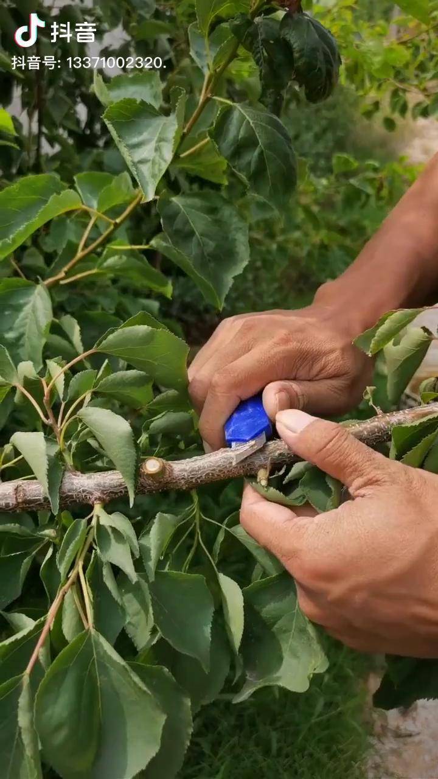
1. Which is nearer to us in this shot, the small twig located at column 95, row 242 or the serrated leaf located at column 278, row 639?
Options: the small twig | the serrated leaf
the serrated leaf
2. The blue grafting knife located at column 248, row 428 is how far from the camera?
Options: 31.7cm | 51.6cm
51.6cm
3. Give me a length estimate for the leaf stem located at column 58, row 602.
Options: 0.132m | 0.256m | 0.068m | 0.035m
0.068m
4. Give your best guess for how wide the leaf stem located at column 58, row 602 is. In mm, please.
4mm.
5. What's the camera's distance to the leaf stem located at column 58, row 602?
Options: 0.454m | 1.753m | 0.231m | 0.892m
0.454m
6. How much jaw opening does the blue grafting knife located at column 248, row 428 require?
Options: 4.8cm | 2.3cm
2.3cm
